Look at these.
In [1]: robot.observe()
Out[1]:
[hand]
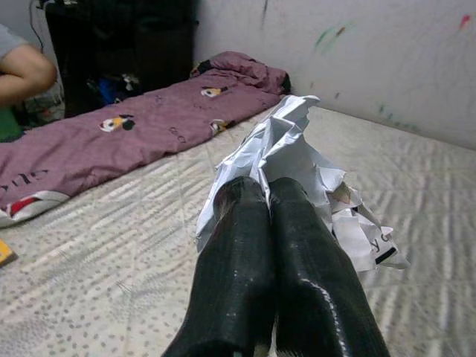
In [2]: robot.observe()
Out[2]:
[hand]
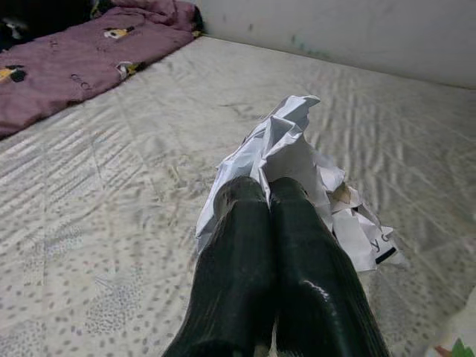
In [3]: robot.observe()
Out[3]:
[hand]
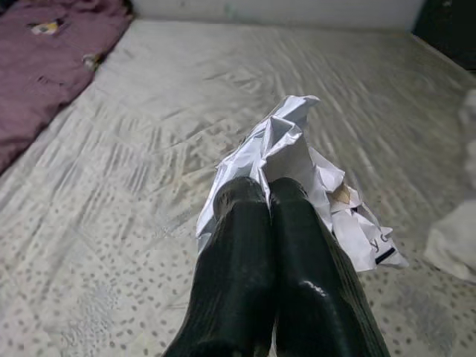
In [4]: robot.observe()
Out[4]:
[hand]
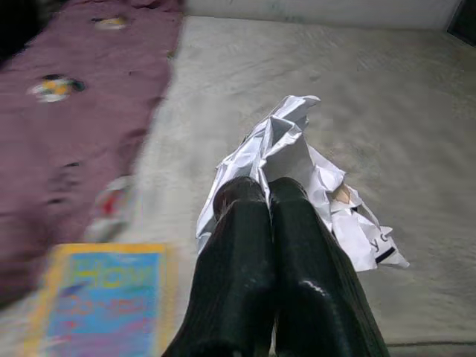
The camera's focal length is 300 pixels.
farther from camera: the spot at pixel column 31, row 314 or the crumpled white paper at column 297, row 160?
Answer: The spot at pixel column 31, row 314
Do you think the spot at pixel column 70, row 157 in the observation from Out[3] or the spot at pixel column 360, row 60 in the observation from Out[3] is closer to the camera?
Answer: The spot at pixel column 70, row 157 in the observation from Out[3]
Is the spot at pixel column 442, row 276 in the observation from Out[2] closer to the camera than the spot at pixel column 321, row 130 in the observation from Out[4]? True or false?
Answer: True
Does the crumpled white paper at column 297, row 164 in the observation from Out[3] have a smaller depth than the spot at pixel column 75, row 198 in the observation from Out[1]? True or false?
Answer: True
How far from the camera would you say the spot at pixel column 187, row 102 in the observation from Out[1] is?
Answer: 114.1 centimetres
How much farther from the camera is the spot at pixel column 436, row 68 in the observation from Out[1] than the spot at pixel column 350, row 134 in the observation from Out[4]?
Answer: 28.2 centimetres
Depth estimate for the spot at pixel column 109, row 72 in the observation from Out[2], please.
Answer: 89.4 centimetres
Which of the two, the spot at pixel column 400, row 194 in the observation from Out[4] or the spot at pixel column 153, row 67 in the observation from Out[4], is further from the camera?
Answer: The spot at pixel column 153, row 67 in the observation from Out[4]
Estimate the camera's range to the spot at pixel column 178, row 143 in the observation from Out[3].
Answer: 66.1 centimetres
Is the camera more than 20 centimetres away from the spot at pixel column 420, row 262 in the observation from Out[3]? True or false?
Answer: True
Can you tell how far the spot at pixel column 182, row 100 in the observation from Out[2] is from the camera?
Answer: 84.6 centimetres
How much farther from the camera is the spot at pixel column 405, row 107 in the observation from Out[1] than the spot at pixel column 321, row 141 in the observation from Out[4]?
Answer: 41.7 centimetres
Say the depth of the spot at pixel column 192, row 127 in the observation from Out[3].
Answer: 70.8 centimetres
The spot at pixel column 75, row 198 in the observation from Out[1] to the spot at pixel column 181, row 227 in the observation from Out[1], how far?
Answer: 26.5 centimetres
